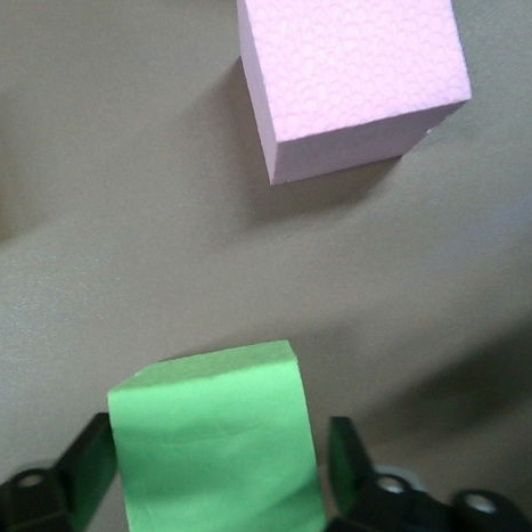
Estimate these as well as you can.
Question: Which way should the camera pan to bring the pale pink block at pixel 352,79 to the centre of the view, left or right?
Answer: Right

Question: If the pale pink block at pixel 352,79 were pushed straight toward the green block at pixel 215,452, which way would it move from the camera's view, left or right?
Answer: Left

